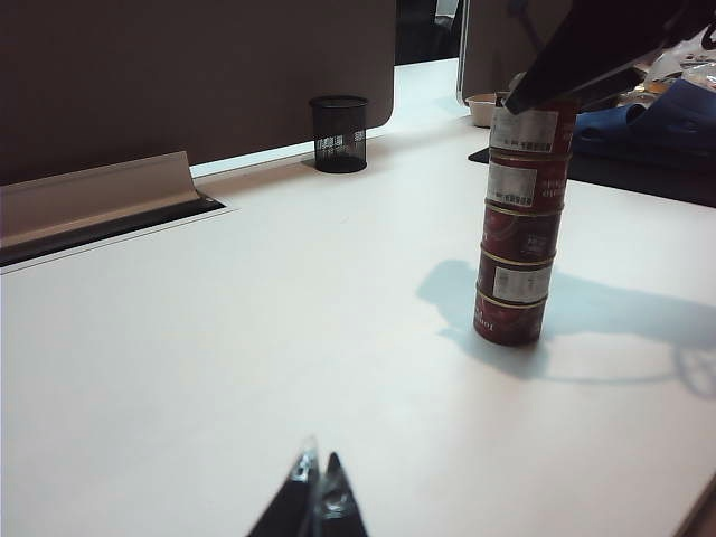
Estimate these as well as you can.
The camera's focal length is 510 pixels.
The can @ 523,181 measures 1.9 inches across.
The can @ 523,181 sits 12.9 inches from the camera.
